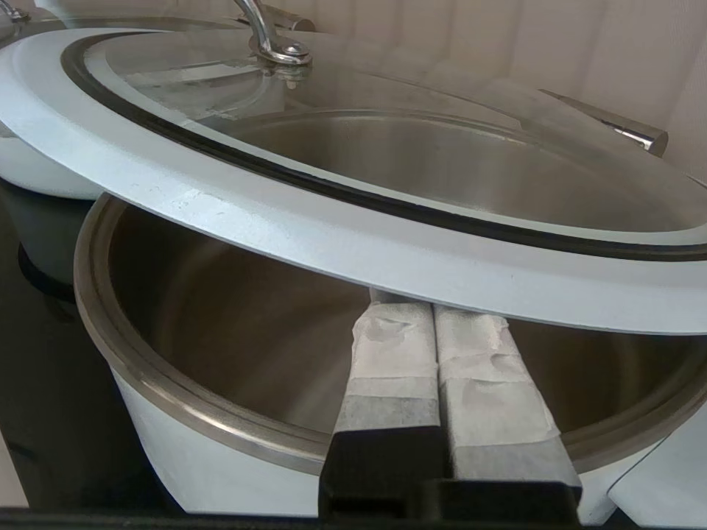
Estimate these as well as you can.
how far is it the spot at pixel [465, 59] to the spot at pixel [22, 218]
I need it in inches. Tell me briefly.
Approximately 17.5 inches.

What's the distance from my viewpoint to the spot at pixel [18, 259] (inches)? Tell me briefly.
It's roughly 15.4 inches from the lens.

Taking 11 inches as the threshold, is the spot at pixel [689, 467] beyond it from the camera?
Nope.

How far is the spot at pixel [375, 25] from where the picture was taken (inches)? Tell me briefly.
Approximately 21.7 inches.

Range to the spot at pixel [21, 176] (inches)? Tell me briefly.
16.8 inches.

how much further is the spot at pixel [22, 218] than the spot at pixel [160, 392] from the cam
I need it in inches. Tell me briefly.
Something like 11.7 inches.

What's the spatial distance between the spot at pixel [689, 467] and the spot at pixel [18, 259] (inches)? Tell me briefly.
I get 18.0 inches.

